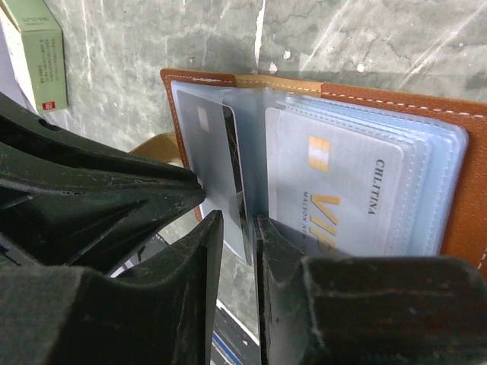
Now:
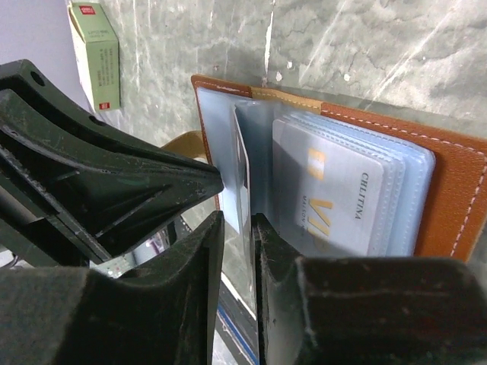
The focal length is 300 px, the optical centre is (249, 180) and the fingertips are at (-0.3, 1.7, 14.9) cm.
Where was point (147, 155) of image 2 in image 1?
[116, 164]
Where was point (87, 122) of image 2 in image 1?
[37, 127]
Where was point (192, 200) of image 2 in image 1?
[171, 215]
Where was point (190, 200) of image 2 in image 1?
[168, 215]
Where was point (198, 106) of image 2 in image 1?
[169, 102]
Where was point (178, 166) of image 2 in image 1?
[153, 178]
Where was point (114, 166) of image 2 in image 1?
[77, 185]
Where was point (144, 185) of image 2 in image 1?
[115, 203]
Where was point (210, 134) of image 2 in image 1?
[186, 135]
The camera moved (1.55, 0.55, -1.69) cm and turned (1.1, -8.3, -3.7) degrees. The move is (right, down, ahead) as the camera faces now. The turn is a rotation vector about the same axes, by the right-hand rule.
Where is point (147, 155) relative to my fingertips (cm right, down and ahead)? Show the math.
Match in image 1: (116, 164)
Lens distortion: small
Without the rotation = (116, 164) rotated by (-1.1, 8.3, 3.7) degrees = (166, 164)
Parallax in x = 166 - 147 = 19 px
Pixels from centre = 166 - 249 = -83 px
Depth = (focal length * move right - pixels from centre * move ahead) / parallax = (300 * 1.55 - (-83) * (-1.69)) / 19 = (465 - 140.27) / 19 = 324.73 / 19 = 17.1 cm
Right of the camera = (x - centre x) * depth / focal length = (147 - 249) * 17.1 / 300 = -5.8 cm
Down from the camera = (y - centre y) * depth / focal length = (155 - 180) * 17.1 / 300 = -1.4 cm
Offset = (right, down, depth) - fingertips = (-5.8, -1.4, 17.1) - (-0.3, 1.7, 14.9) = (-5.5, -3.1, 2.2) cm
Between the fingers? no
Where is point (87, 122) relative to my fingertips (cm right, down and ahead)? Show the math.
Match in image 1: (37, 127)
Lens distortion: small, but the parallax is too slight for a reliable depth
Depth by eye ~ 15.4 cm
Right of the camera = (x - centre x) * depth / focal length = (87 - 249) * 15.4 / 300 = -8.3 cm
Down from the camera = (y - centre y) * depth / focal length = (122 - 180) * 15.4 / 300 = -3.0 cm
Offset = (right, down, depth) - fingertips = (-8.3, -3.0, 15.4) - (-0.3, 1.7, 14.9) = (-8.0, -4.7, 0.5) cm
Between the fingers? no
